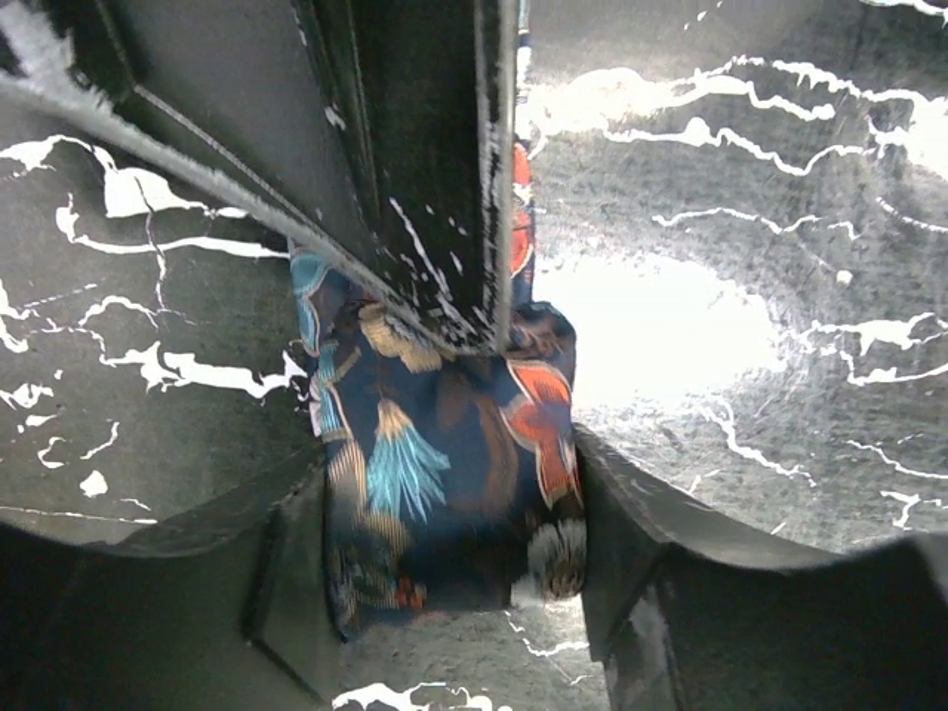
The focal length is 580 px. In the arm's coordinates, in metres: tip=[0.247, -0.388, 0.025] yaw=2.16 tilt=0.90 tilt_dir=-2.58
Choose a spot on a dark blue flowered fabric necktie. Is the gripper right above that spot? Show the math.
Dark blue flowered fabric necktie: at (455, 510)
Where the gripper would land: (468, 435)
Offset right in the image ~ -0.004 m
Offset up in the image ~ -0.010 m
Image right, in the arm's axes = (cos(yaw), sin(yaw)) = (cos(2.16), sin(2.16)) = (-0.556, 0.831)
Image up, in the arm's axes = (-sin(yaw), cos(yaw)) = (-0.831, -0.556)
Move = offset right * image right + offset up * image up = -0.004 * (-0.556, 0.831) + (-0.010) * (-0.831, -0.556) = (0.011, 0.002) m
New position = tip + move = (0.247, -0.388) + (0.011, 0.002) = (0.258, -0.386) m
Distance to move = sqrt(0.011**2 + 0.002**2) = 0.011 m
Lined up (within 0.02 m)? 0.011 < 0.02, so yes
